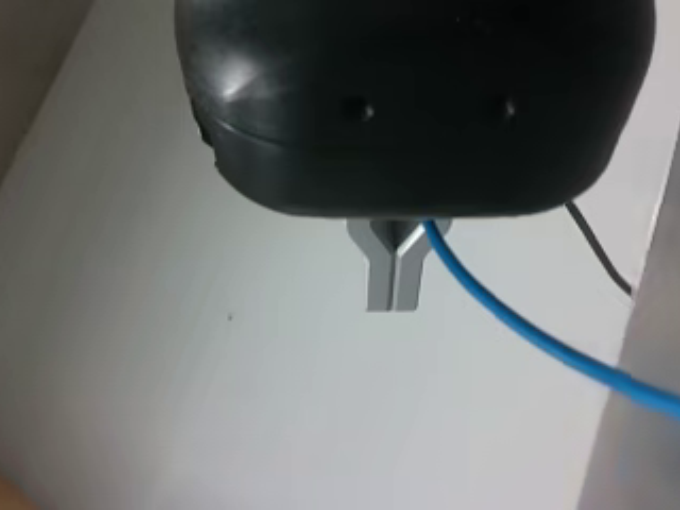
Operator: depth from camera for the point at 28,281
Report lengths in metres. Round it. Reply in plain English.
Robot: It's 1.8 m away.
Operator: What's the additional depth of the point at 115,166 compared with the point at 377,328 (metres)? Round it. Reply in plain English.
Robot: Something like 0.7 m.
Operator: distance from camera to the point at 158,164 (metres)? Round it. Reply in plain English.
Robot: Roughly 1.7 m from the viewpoint.
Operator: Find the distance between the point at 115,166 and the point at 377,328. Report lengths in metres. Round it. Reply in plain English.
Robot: The distance is about 1.0 m.
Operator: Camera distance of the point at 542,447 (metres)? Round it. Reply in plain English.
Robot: Maybe 0.9 m.
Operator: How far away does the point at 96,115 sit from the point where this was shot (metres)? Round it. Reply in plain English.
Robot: Estimated at 2.0 m.
